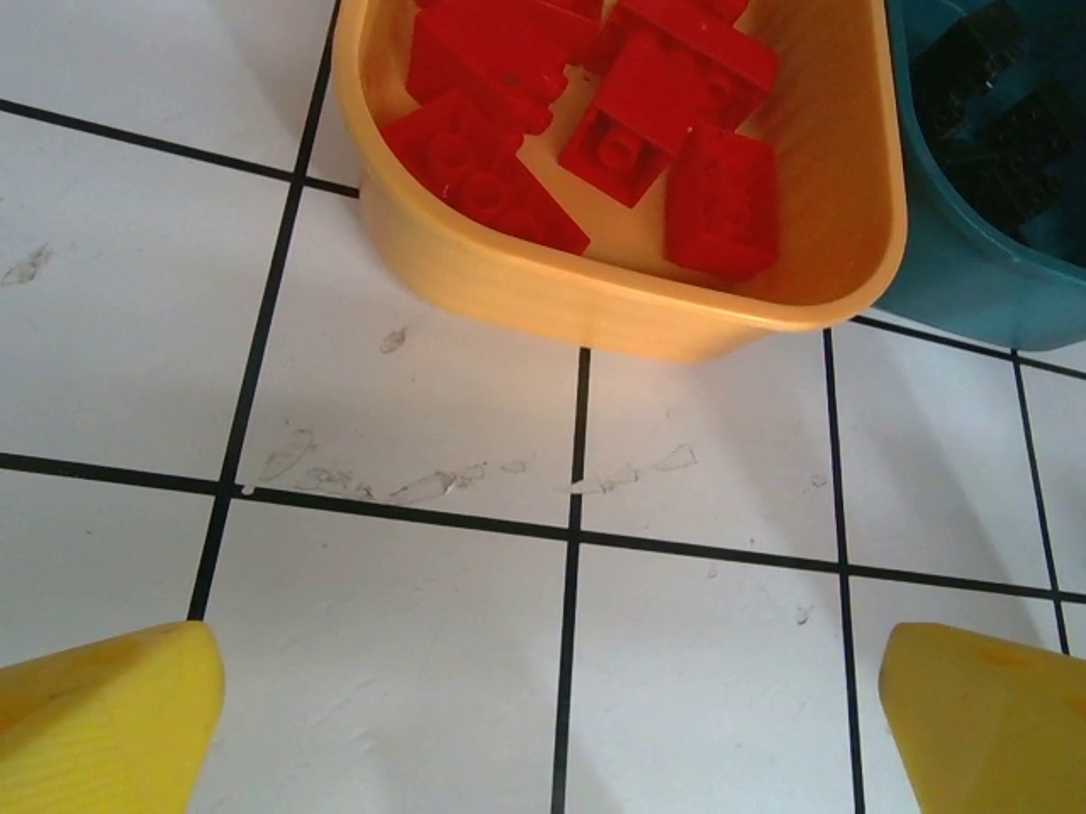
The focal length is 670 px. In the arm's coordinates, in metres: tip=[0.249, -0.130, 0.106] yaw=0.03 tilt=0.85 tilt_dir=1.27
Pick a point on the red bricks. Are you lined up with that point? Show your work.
Red bricks: at (654, 94)
Spot straight below the gripper: (424, 647)
Offset right in the image ~ 0.058 m
Offset up in the image ~ 0.171 m
Image right, in the arm's axes = (cos(yaw), sin(yaw)) = (cos(0.03), sin(0.03)) = (1.000, 0.030)
Image up, in the arm's axes = (-sin(yaw), cos(yaw)) = (-0.030, 1.000)
Move = offset right * image right + offset up * image up = 0.058 * (1.000, 0.030) + 0.171 * (-0.030, 1.000) = (0.053, 0.173) m
New position = tip + move = (0.249, -0.130) + (0.053, 0.173) = (0.302, 0.043) m
Distance to move = sqrt(0.053**2 + 0.173**2) = 0.181 m
Lined up (within 0.02 m)? 0.181 >= 0.02, so no
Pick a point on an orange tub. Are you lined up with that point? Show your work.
Orange tub: at (645, 314)
Spot straight below the gripper: (424, 647)
Offset right in the image ~ 0.044 m
Offset up in the image ~ 0.083 m
Image right, in the arm's axes = (cos(yaw), sin(yaw)) = (cos(0.03), sin(0.03)) = (1.000, 0.030)
Image up, in the arm's axes = (-sin(yaw), cos(yaw)) = (-0.030, 1.000)
Move = offset right * image right + offset up * image up = 0.044 * (1.000, 0.030) + 0.083 * (-0.030, 1.000) = (0.042, 0.084) m
New position = tip + move = (0.249, -0.130) + (0.042, 0.084) = (0.291, -0.046) m
Distance to move = sqrt(0.042**2 + 0.084**2) = 0.094 m
Lined up (within 0.02 m)? 0.094 >= 0.02, so no
